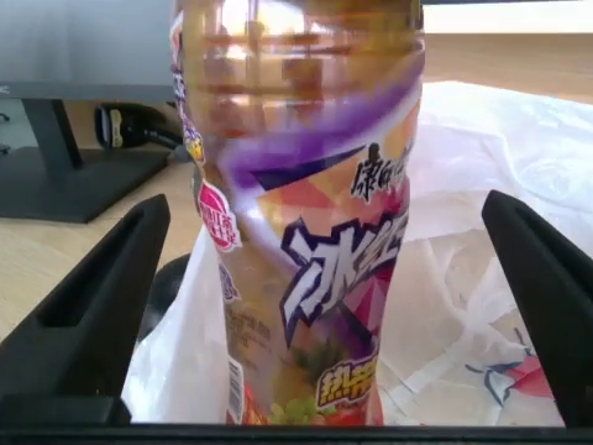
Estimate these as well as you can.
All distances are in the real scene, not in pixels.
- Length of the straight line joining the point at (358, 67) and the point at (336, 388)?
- Looks like 96mm.
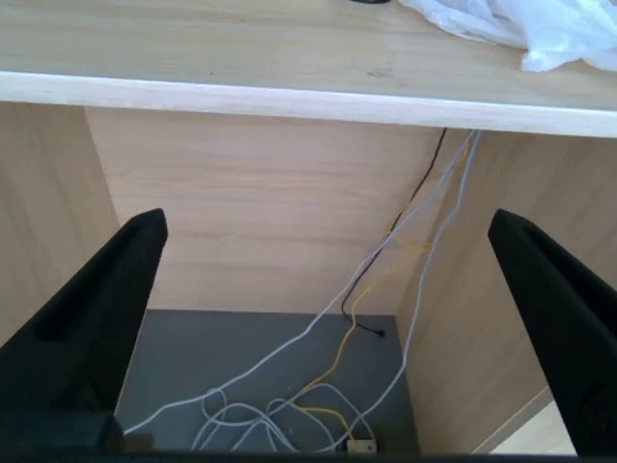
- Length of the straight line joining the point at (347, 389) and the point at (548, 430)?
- Looks like 533mm.
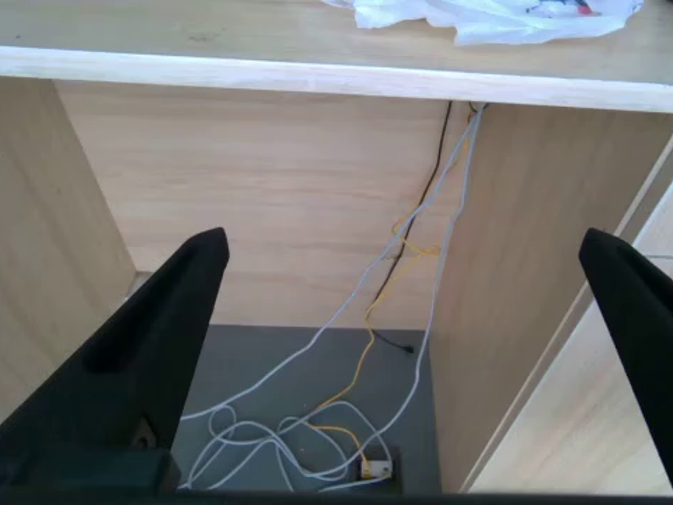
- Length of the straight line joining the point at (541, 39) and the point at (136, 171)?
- Looks like 865mm.
